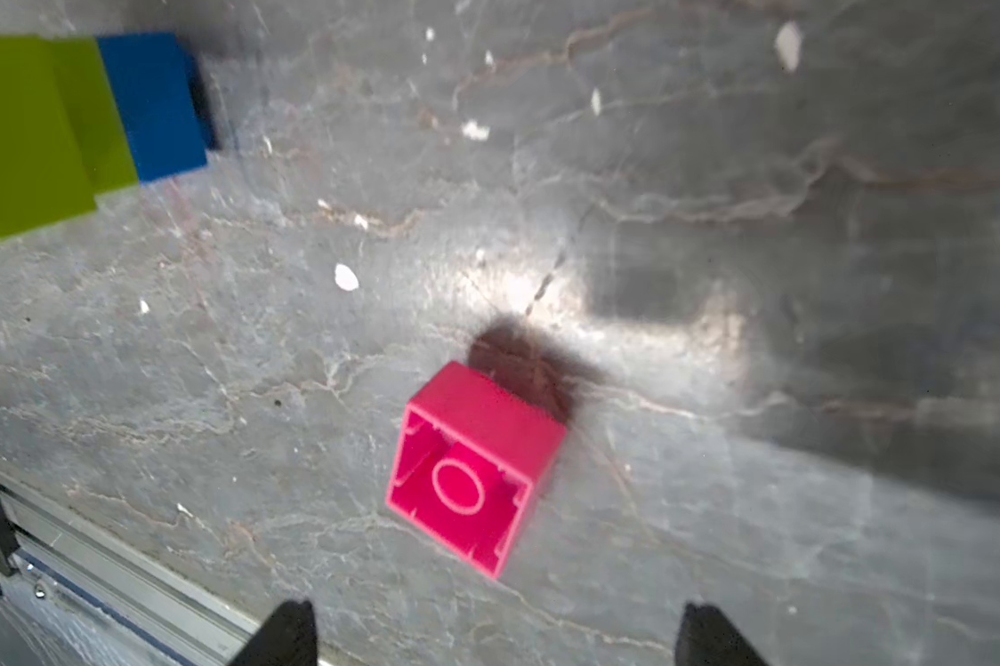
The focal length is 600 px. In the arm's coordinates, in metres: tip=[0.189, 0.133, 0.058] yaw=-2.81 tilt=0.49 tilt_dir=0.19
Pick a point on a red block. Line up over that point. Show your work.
Red block: at (479, 445)
Spot straight below the gripper: (615, 443)
Offset right in the image ≈ -0.025 m
Offset up in the image ≈ 0.004 m
Image right, in the arm's axes = (cos(yaw), sin(yaw)) = (cos(-2.81), sin(-2.81)) = (-0.946, -0.326)
Image up, in the arm's axes = (-sin(yaw), cos(yaw)) = (0.326, -0.946)
Move = offset right × image right + offset up × image up = -0.025 × (-0.946, -0.326) + 0.004 × (0.326, -0.946) = (0.025, 0.004) m
New position = tip + move = (0.189, 0.133) + (0.025, 0.004) = (0.214, 0.137) m
Distance to move = √(0.025² + 0.004²) = 0.025 m
Lined up to begin with (within 0.02 m)? 0.025 ≥ 0.02, so no
